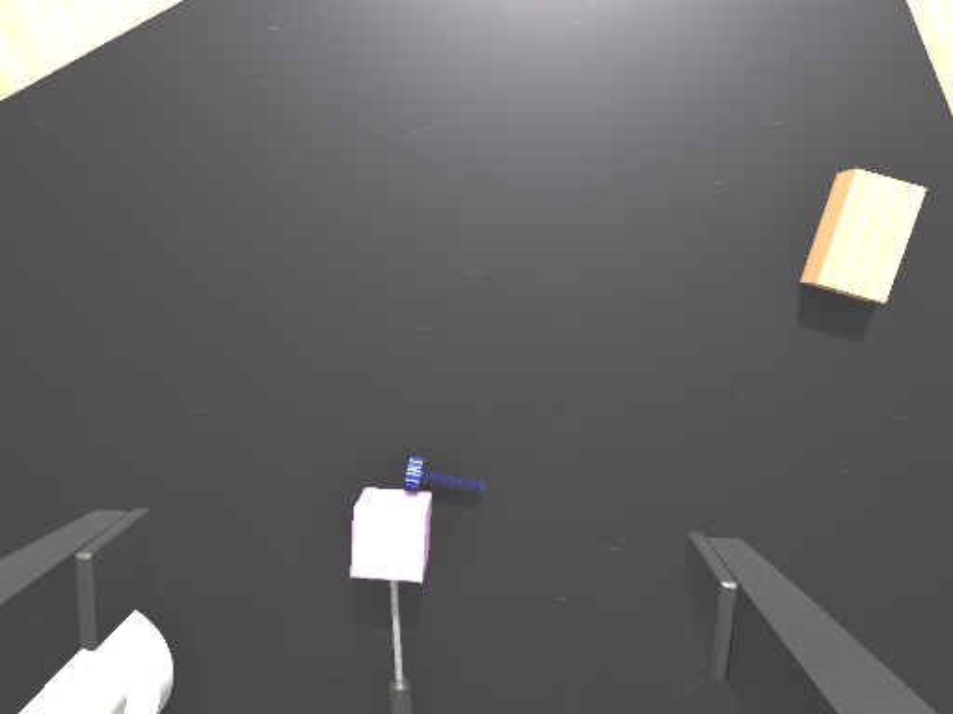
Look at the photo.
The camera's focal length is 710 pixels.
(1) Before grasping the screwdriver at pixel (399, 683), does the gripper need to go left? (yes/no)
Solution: yes
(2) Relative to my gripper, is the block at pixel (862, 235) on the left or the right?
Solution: right
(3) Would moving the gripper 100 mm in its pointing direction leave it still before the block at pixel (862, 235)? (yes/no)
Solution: yes
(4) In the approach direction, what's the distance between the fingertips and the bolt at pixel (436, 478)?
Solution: 28 cm
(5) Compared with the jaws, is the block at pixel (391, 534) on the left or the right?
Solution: left
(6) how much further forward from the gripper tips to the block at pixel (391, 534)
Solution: 25 cm
